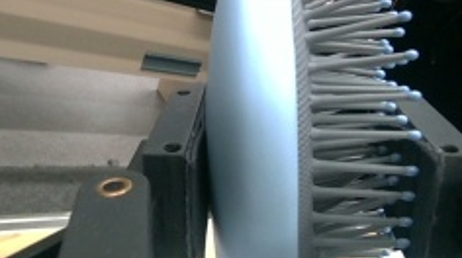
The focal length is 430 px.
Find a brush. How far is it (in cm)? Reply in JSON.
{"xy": [312, 174], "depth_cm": 8.5}
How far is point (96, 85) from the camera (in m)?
1.96
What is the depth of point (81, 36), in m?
1.27
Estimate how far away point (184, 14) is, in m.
1.38
